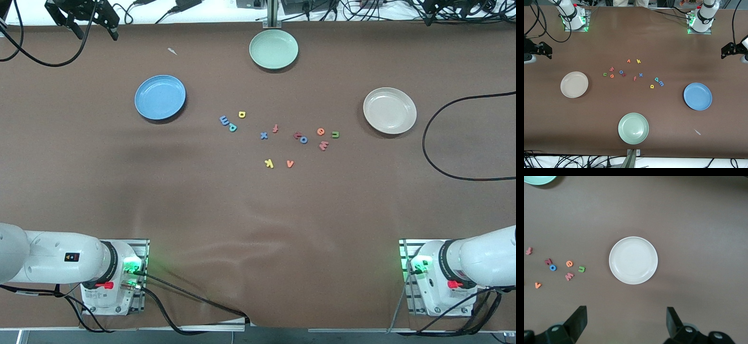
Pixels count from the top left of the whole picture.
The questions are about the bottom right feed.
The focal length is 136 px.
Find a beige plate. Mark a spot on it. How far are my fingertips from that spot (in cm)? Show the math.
Where the fingertips would meet: pixel (627, 309), depth ≈ 16.4 cm
Beige plate: pixel (633, 260), depth ≈ 57.0 cm
Forward = object depth − fingertip depth = 57.0 − 16.4 = 40.6 cm
Right of the fingertips ≈ -0.4 cm
Down from the fingertips ≈ -6.0 cm
Straight-line distance = √(forward² + right² + down²) = √(40.6² + (-0.4)² + (-6.0)²) = 41.0 cm
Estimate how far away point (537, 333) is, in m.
0.627
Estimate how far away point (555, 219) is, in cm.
53.9
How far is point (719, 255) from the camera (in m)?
0.583
